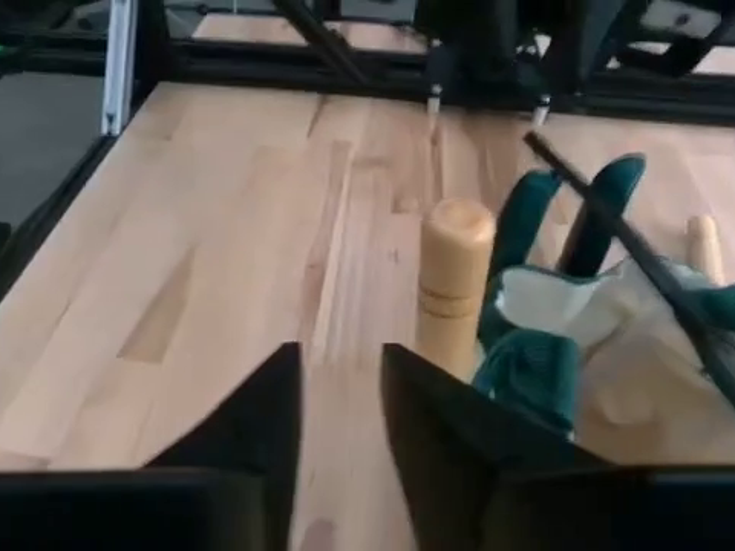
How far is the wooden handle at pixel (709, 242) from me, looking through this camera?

approx. 366 millimeters

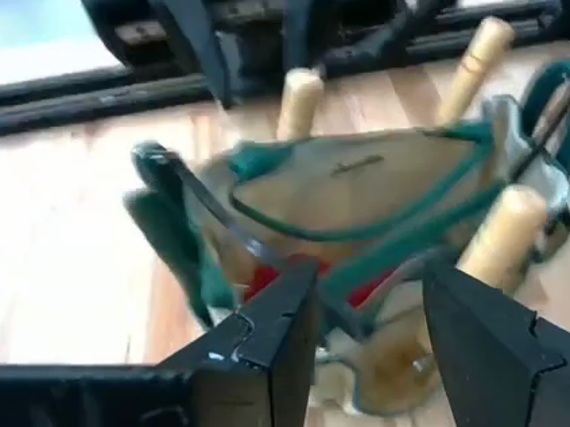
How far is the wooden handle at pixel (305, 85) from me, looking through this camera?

approx. 209 millimeters

